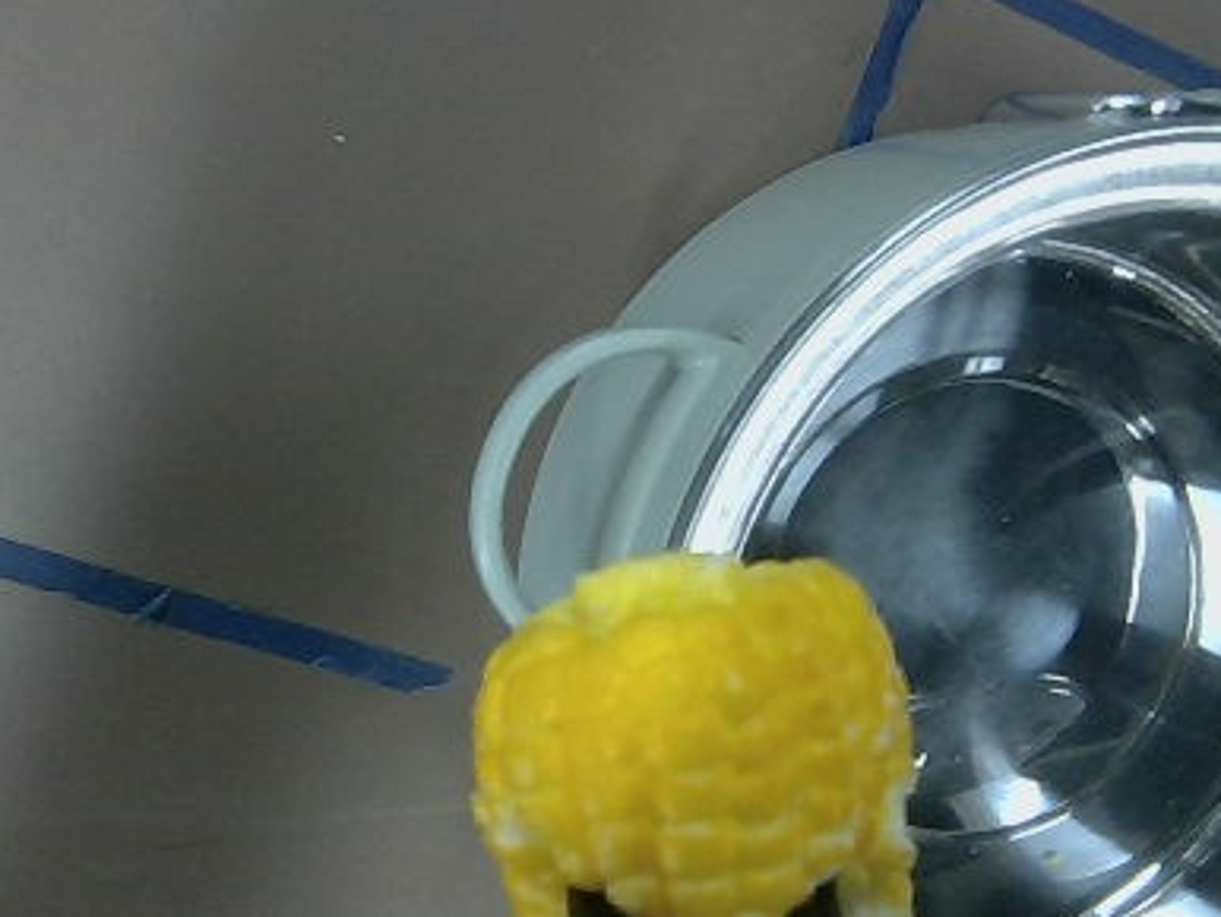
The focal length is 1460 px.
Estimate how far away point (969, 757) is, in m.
0.41
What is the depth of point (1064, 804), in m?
0.41
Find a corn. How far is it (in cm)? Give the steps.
Location: (691, 728)
Edges: (508, 889), (909, 868)
Size in pixels = sqrt((909 - 508)^2 + (889 - 868)^2) = 402 px
Actual size ≈ 4.4 cm
Depth = focal length * actual size / size in pixels = 1460 * 4.4 / 402 = 16.0 cm
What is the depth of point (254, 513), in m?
0.40
